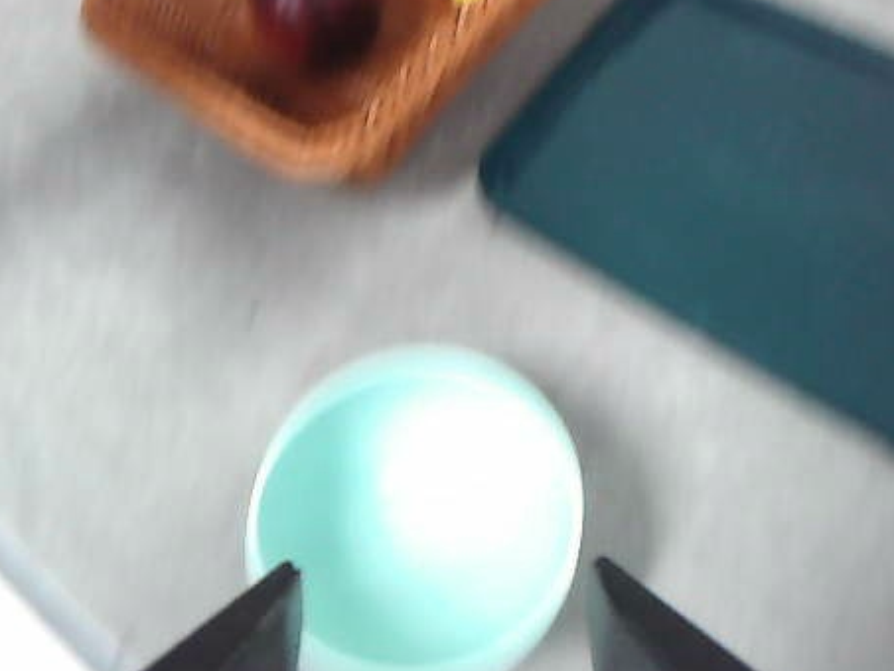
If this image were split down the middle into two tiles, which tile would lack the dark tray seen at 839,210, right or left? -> left
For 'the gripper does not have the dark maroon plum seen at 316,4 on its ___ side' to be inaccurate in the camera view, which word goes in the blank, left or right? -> left
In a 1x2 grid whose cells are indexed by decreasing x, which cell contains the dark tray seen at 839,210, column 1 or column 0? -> column 0
